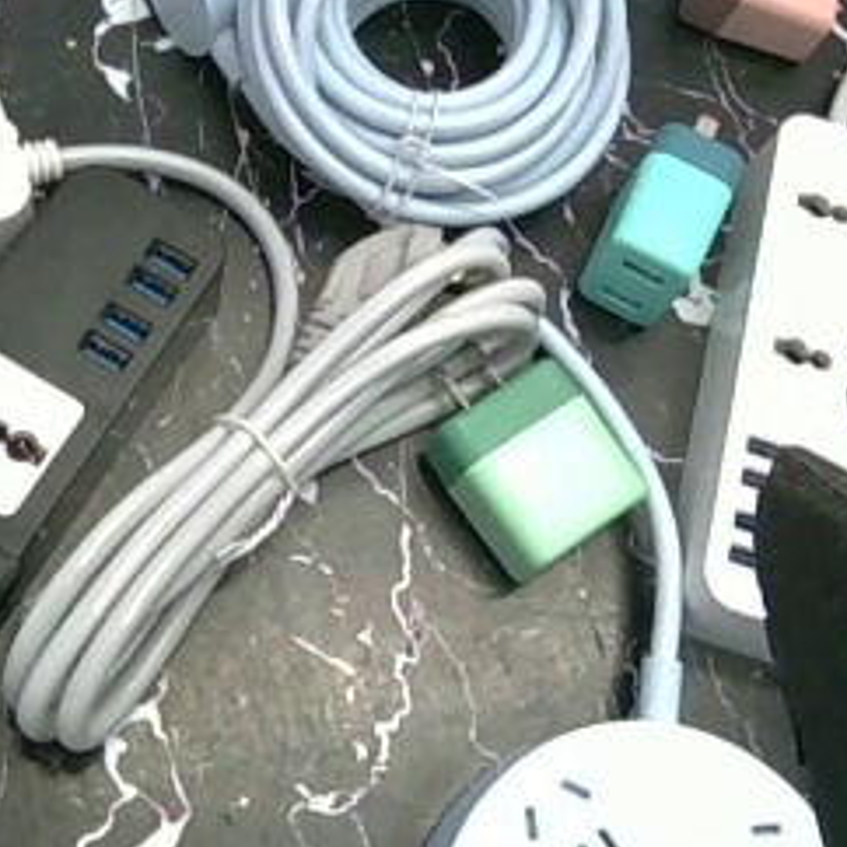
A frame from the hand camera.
Q1. Gust hitting the teal plug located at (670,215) on its outward-facing side: would it move right or left in the photo?
A1. Left.

Q2. Which half of the photo should I crop off to remove the teal plug, right or left?
A2. Right.

